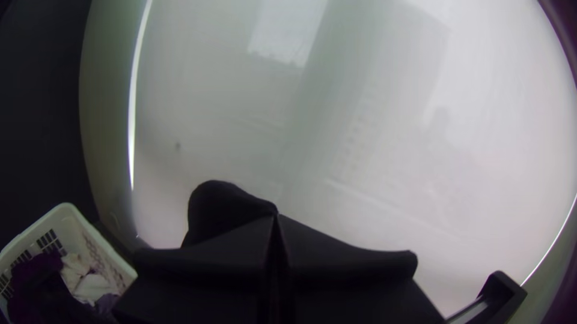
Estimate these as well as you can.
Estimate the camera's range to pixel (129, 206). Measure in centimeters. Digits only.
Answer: 70.2
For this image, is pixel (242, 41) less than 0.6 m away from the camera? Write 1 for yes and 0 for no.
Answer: 1
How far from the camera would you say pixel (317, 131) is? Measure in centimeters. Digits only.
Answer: 36.1
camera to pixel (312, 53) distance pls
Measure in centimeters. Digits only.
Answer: 31.0
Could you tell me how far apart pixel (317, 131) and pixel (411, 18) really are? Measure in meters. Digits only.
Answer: 0.281
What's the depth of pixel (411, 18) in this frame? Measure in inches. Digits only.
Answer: 8.9
